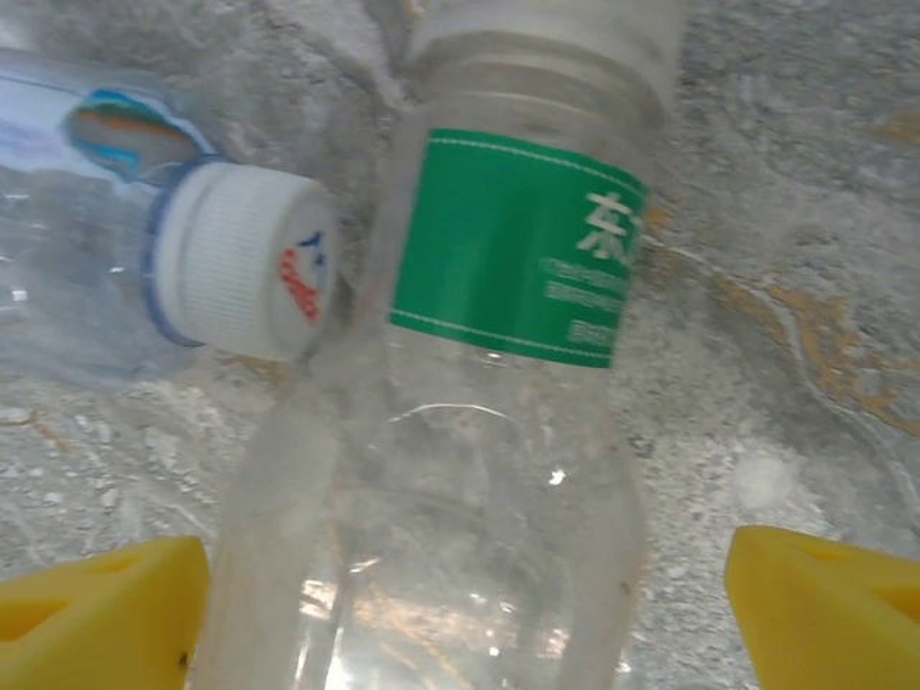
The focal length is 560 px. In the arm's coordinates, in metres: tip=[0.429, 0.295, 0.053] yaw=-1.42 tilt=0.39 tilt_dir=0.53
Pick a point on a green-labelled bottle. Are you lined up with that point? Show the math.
Green-labelled bottle: at (518, 245)
Where the gripper would land: (489, 491)
Gap right in the image ≈ 0.009 m
Gap up in the image ≈ 0.049 m
Image right, in the arm's axes = (cos(yaw), sin(yaw)) = (cos(-1.42), sin(-1.42)) = (0.150, -0.989)
Image up, in the arm's axes = (-sin(yaw), cos(yaw)) = (0.989, 0.150)
Move = gap right × image right + gap up × image up = 0.009 × (0.150, -0.989) + 0.049 × (0.989, 0.150) = (0.050, -0.002) m
Goal = tip + move = (0.429, 0.295) + (0.050, -0.002) = (0.479, 0.293) m
Length of the move = √(0.050² + (-0.002)²) = 0.050 m
Lined up (within 0.02 m)? 0.050 ≥ 0.02, so no
